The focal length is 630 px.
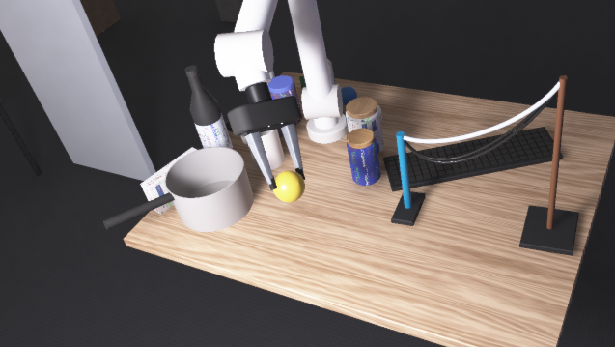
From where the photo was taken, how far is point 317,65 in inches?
64.69

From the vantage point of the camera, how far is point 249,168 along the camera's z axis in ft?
5.753

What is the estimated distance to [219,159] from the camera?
1.681 metres

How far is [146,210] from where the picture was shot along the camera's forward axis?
150.8cm

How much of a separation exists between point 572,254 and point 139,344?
159.6 centimetres

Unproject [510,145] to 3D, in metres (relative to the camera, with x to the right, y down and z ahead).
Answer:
(0.521, -0.072, 1.598)

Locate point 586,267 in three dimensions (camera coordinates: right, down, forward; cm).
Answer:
(98.9, 33.2, 218.3)

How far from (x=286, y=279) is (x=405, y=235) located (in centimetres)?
29.1

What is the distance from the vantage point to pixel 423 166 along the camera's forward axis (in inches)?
62.90

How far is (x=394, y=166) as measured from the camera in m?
1.619

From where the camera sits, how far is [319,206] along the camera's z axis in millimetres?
1582

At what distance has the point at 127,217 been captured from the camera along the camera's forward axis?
1.484m

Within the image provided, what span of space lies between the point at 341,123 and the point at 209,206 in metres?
0.467

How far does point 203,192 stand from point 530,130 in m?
0.881

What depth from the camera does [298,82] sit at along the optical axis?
205.7 cm

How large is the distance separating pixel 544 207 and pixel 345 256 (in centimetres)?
46.8

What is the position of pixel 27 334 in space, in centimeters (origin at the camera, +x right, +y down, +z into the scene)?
(-105.5, 60.9, 244.6)

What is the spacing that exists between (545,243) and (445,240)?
21.5 centimetres
